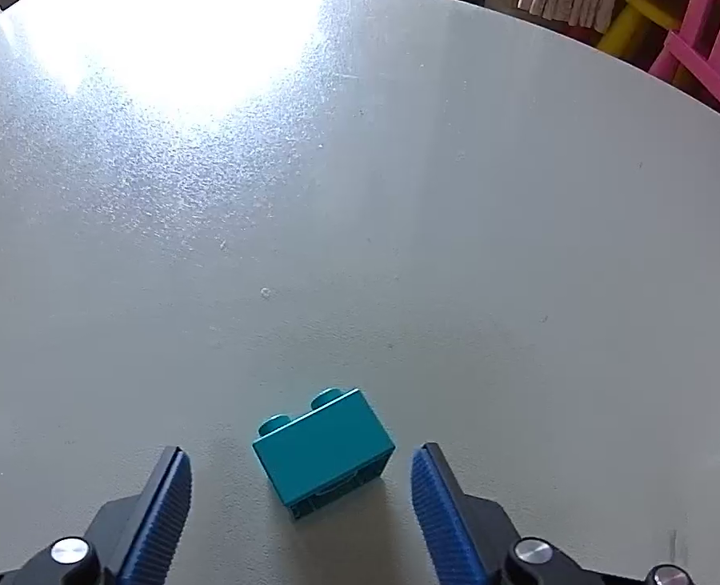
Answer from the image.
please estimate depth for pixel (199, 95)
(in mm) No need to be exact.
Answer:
about 244 mm
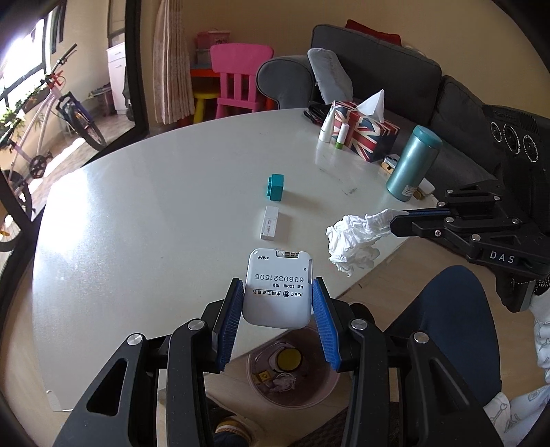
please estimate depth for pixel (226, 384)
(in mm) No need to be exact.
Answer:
about 504 mm
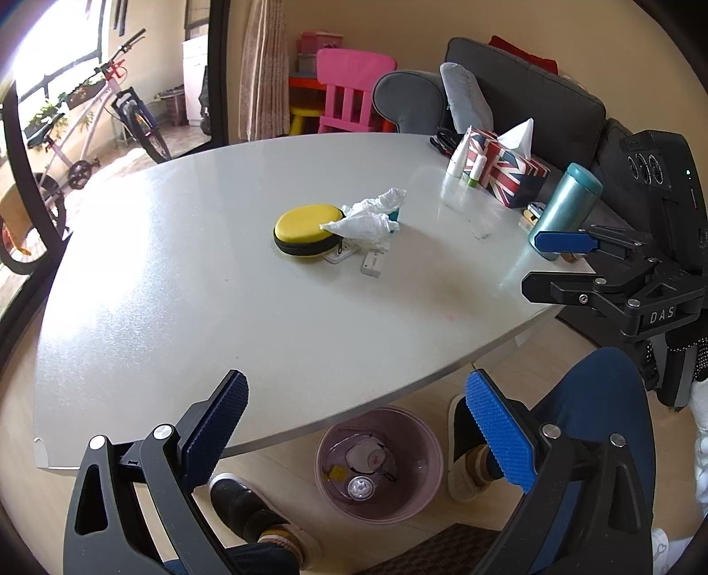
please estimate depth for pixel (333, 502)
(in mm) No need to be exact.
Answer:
about 322 mm
